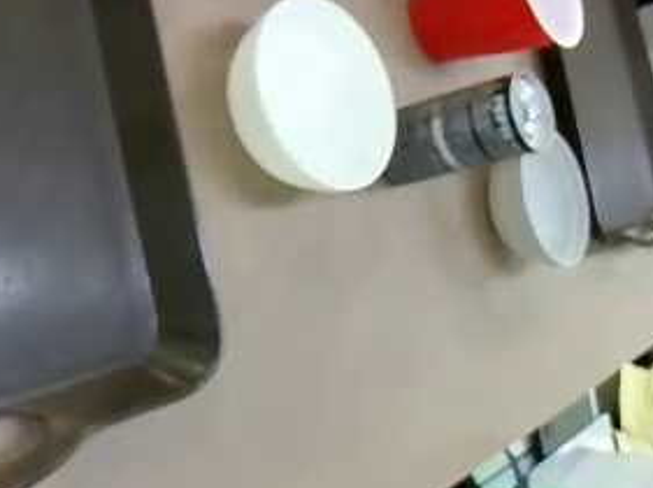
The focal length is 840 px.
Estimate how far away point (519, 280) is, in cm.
68.0
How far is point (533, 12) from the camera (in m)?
0.521
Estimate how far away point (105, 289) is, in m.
0.395
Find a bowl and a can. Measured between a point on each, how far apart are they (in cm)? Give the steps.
Bowl: at (312, 98), depth ≈ 44.3 cm
Can: at (491, 122), depth ≈ 47.8 cm
Offset across the image ≈ 10.5 cm
Depth offset = 47.8 - 44.3 = 3.5 cm
Total distance = √(offset across the image² + depth offset²) = √(10.5² + 3.5²) = 11.1 cm
